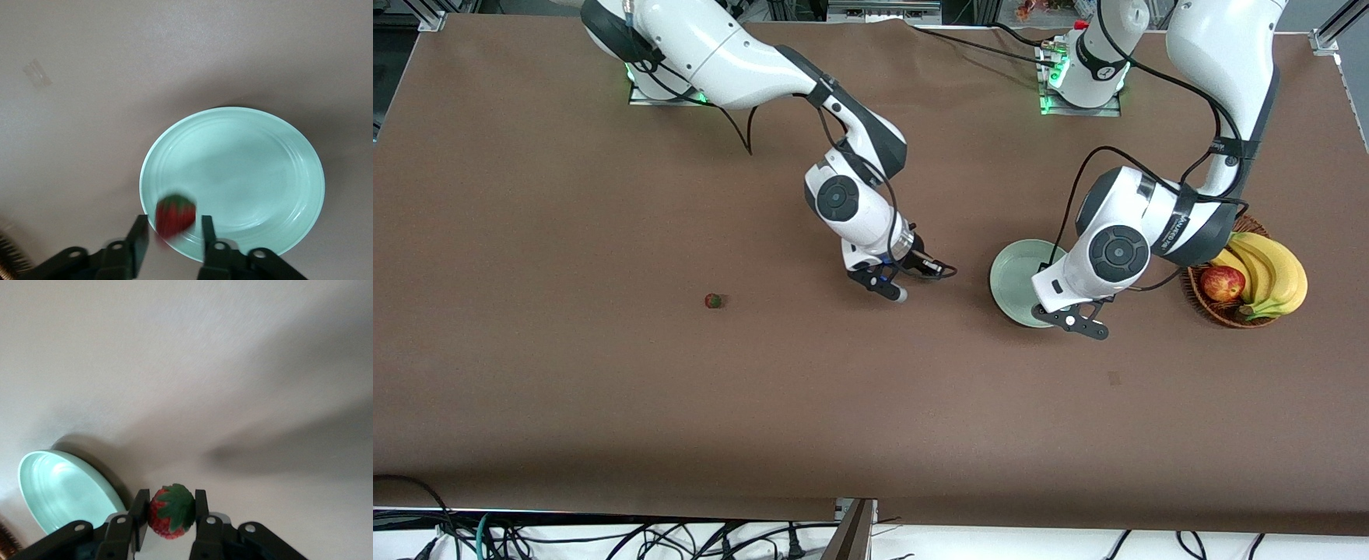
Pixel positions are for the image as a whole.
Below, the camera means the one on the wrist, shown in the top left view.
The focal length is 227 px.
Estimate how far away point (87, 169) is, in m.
0.283
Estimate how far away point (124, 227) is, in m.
0.307
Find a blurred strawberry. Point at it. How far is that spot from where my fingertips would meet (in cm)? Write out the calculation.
Where the fingertips would meet: pixel (174, 228), depth ~ 16.4 cm
Blurred strawberry: pixel (174, 215), depth ~ 23.0 cm
Ahead = object depth - fingertip depth = 23.0 - 16.4 = 6.6 cm
Right of the fingertips ~ -0.4 cm
Down from the fingertips ~ 1.2 cm
Total distance = sqrt(ahead**2 + right**2 + down**2) = sqrt(6.6**2 + (-0.4)**2 + 1.2**2) = 6.7 cm
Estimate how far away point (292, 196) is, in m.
0.255
